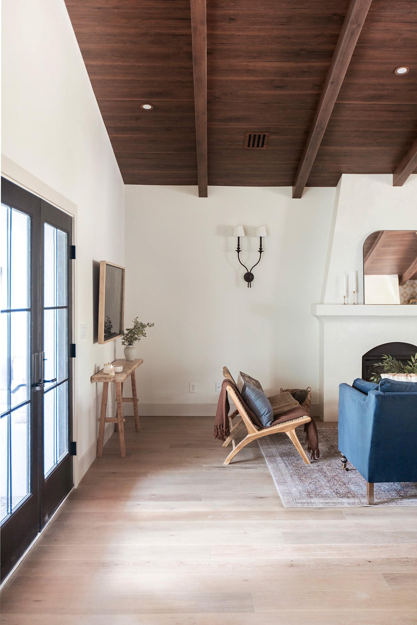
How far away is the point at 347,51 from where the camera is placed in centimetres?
320

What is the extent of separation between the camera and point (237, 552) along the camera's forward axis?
7.89 feet

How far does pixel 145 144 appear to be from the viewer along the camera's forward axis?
4.52m

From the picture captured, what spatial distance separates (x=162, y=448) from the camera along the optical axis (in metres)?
4.11

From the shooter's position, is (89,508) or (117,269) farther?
(117,269)

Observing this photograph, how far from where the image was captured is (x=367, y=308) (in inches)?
195

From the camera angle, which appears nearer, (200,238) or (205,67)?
(205,67)

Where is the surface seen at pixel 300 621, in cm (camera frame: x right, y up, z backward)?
(42, -141, -189)

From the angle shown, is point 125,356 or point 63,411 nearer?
point 63,411

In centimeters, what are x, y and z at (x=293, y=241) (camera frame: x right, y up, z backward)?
(108, 90, -528)

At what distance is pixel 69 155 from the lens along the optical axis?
3.11 metres

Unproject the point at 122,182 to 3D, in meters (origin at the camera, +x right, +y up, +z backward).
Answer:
(-1.07, 1.61, -5.11)

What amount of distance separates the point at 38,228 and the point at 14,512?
5.36ft

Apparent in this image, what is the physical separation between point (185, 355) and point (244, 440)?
1819 millimetres

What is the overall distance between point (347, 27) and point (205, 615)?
380cm

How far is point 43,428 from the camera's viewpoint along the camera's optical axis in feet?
8.75

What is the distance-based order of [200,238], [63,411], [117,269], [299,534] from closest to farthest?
[299,534]
[63,411]
[117,269]
[200,238]

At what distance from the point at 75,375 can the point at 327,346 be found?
3.08 metres

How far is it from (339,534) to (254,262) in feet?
11.1

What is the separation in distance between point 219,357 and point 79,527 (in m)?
2.91

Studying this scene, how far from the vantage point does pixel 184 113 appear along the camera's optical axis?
13.3 feet

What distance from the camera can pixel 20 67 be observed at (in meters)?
2.25

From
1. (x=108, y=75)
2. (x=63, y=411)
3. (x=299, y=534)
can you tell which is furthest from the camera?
(x=108, y=75)
